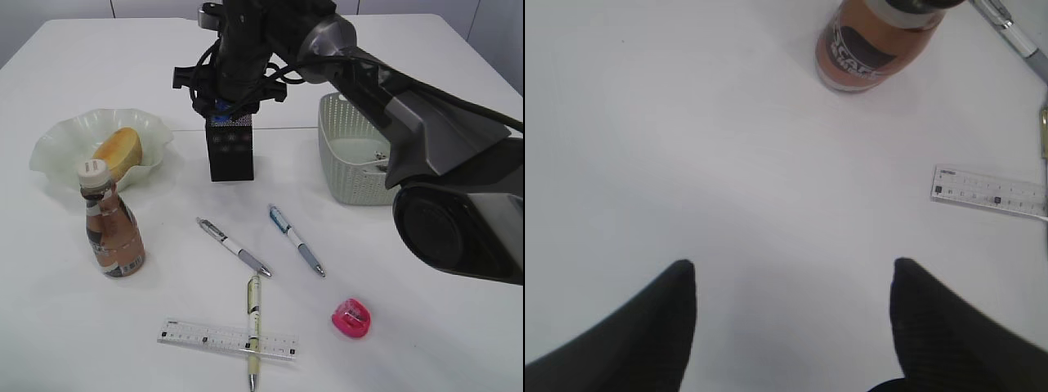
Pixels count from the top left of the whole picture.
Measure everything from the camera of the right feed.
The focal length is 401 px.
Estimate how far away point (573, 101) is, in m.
0.281
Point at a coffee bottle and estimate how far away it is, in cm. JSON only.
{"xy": [872, 45], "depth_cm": 22.5}
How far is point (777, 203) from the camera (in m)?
0.305
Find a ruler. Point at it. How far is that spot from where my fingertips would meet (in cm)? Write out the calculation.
Where the fingertips would meet: pixel (794, 288), depth ~ 12.0 cm
Ruler: pixel (986, 192), depth ~ 33.3 cm
Forward = object depth - fingertip depth = 33.3 - 12.0 = 21.3 cm
Right of the fingertips ~ 16.2 cm
Down from the fingertips ~ -2.4 cm
Distance = sqrt(forward**2 + right**2 + down**2) = sqrt(21.3**2 + 16.2**2 + (-2.4)**2) = 26.9 cm
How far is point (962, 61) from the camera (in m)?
0.332
